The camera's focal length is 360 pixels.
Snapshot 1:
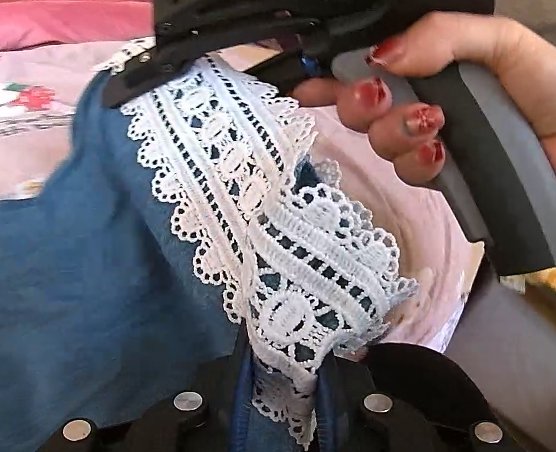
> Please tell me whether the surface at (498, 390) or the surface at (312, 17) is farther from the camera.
The surface at (498, 390).
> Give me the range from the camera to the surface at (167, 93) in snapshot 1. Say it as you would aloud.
Six inches.
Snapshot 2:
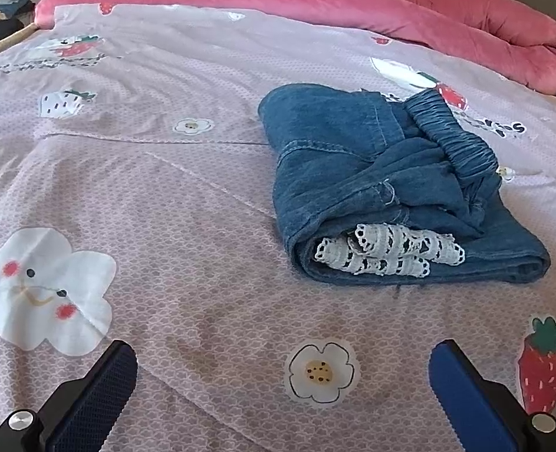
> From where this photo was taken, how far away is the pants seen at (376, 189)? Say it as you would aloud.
Seven inches.
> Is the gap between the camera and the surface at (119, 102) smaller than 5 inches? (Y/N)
N.
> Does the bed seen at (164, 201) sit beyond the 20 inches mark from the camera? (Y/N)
N.
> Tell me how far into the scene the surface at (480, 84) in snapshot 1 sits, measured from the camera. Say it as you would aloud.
Four inches.
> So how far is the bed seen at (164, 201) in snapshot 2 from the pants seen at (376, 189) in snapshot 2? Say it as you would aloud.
Five inches.
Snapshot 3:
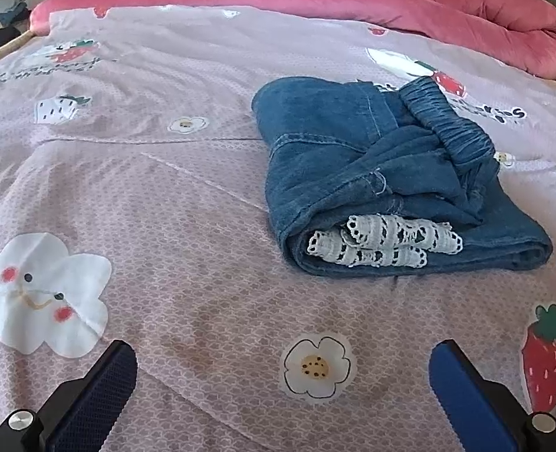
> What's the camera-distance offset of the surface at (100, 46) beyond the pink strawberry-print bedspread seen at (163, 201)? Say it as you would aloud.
Eleven inches.
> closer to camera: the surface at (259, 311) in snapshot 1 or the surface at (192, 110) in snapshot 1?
The surface at (259, 311) in snapshot 1.
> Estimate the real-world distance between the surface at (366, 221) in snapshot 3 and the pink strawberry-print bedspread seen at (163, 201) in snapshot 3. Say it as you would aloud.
Five inches.
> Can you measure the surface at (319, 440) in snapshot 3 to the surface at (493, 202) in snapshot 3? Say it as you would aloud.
Eight inches.
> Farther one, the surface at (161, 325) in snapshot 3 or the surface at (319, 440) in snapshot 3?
The surface at (161, 325) in snapshot 3.
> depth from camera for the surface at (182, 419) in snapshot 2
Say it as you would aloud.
Five inches.
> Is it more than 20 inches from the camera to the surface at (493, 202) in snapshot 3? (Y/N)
N.
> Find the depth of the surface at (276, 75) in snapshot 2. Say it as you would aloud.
Seventeen inches.
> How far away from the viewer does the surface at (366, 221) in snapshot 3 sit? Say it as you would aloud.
Seven inches.
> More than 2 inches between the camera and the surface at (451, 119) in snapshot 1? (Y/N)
Y.
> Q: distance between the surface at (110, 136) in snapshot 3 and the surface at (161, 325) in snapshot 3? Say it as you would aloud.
Eight inches.
